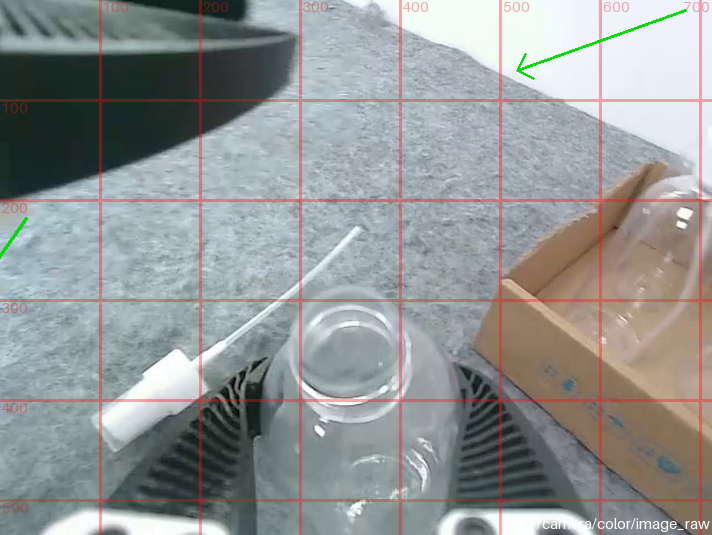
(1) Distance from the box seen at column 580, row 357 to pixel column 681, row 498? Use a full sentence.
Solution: Taking depth into account, pixel column 681, row 498 and the box seen at column 580, row 357 are 6.7 cm apart.
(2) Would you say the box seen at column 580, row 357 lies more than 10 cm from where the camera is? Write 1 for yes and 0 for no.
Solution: 1
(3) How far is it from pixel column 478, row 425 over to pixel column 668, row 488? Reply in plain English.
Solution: Straight-line distance, pixel column 478, row 425 to pixel column 668, row 488: 14.8 cm.
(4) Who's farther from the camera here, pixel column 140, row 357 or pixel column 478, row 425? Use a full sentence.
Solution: Between pixel column 140, row 357 and pixel column 478, row 425, the one lying at greater depth is pixel column 140, row 357.
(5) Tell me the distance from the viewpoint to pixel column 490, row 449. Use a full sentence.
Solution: Pixel column 490, row 449 is at a depth of 9.7 cm.
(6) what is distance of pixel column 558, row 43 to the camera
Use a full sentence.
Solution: The photo places pixel column 558, row 43 at a depth of 42.8 cm.
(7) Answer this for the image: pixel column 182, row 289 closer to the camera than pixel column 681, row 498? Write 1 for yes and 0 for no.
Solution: 0
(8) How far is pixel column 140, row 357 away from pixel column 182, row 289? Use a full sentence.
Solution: The straight-line distance between pixel column 140, row 357 and pixel column 182, row 289 is 4.3 cm.
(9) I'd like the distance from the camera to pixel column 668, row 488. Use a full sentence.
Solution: The camera is separated from pixel column 668, row 488 by 19.9 cm.
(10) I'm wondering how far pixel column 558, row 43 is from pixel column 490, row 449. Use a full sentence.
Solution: Pixel column 490, row 449 and pixel column 558, row 43 sit about 42.6 cm from each other.
